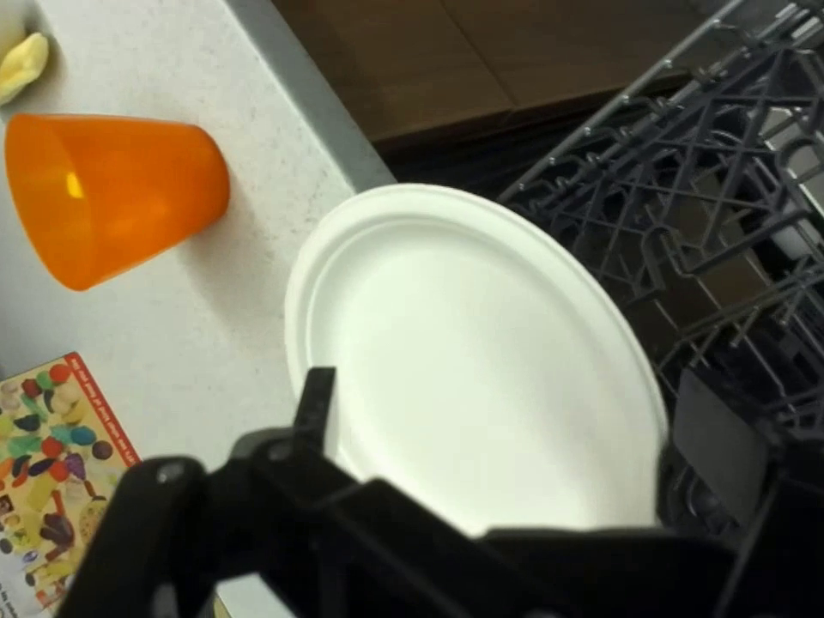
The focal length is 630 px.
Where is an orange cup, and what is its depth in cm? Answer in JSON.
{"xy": [121, 196], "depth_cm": 26.5}
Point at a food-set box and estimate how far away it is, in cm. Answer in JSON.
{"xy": [26, 480], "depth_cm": 47.7}
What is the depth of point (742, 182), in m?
0.320
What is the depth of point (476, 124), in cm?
38.6
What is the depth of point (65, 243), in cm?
30.9
